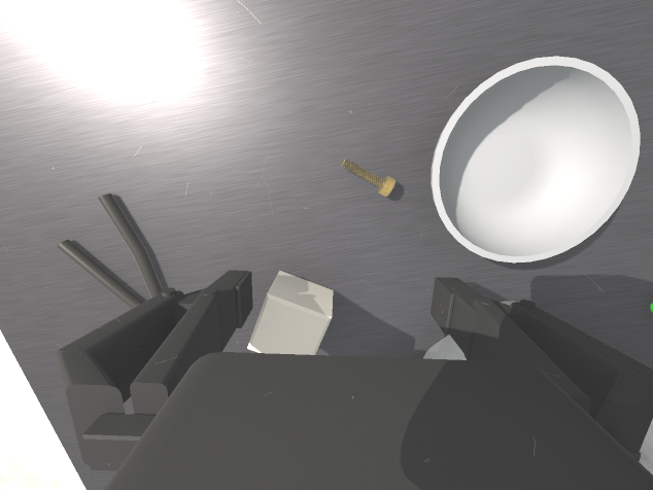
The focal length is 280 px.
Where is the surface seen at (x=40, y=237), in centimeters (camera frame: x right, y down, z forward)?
(-16.5, -0.5, 16.4)

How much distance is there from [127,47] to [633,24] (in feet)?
0.758

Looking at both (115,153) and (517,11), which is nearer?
(517,11)

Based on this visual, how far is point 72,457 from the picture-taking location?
21.2 centimetres

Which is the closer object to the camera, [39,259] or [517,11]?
[517,11]

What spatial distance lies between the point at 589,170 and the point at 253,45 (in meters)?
0.165

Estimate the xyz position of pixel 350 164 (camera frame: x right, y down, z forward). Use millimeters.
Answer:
(12, -40, 140)

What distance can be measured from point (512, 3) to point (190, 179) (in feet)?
0.566

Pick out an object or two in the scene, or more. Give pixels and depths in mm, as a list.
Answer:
- bowl [536,160]: 138 mm
- block [293,317]: 135 mm
- bolt [371,177]: 141 mm

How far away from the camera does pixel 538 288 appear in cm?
16.0

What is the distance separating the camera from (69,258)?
167 millimetres

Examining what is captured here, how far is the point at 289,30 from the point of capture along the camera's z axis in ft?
0.428

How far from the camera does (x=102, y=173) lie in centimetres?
15.2

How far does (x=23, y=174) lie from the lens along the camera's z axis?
154mm

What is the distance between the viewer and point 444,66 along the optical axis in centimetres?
13.2

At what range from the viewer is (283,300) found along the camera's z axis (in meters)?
0.134

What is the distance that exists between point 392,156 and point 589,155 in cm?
8.6
